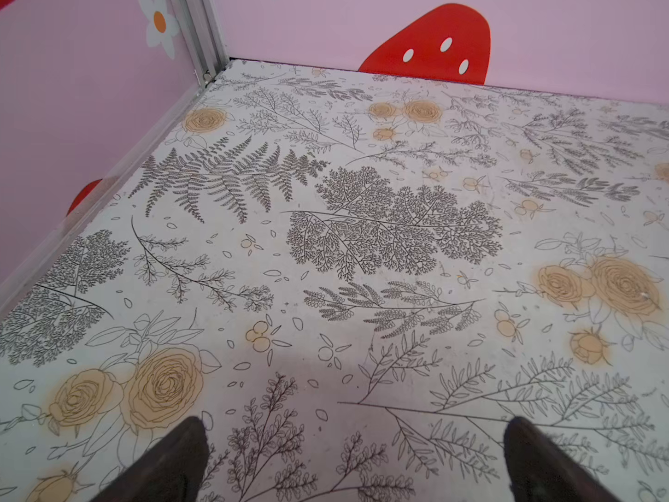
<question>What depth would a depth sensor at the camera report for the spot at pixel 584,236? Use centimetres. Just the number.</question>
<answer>19.9</answer>
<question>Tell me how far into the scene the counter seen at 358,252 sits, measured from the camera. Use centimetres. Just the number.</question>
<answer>20.5</answer>
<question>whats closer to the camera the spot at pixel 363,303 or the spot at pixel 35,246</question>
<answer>spot at pixel 363,303</answer>
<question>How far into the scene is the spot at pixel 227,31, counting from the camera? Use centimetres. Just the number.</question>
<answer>38.7</answer>
